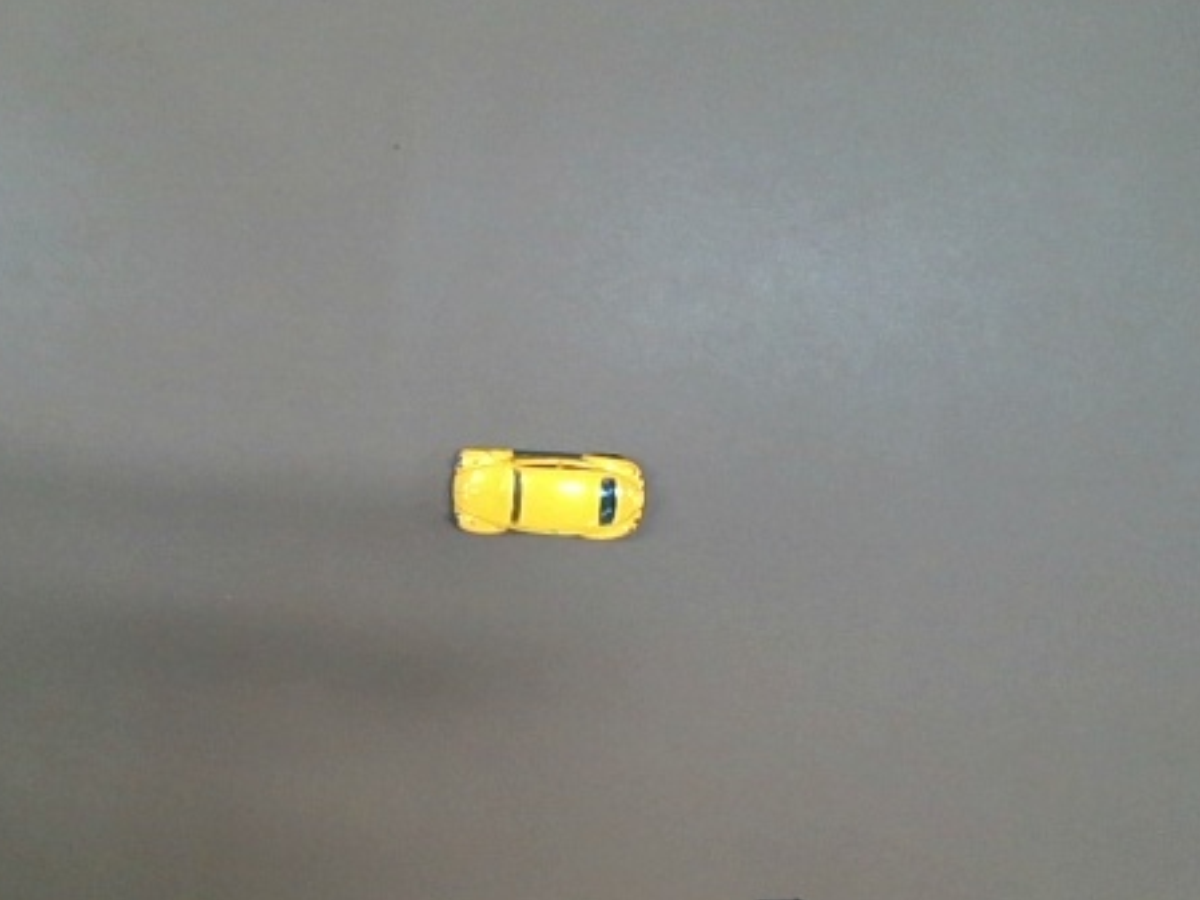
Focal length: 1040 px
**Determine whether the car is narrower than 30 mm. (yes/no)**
No

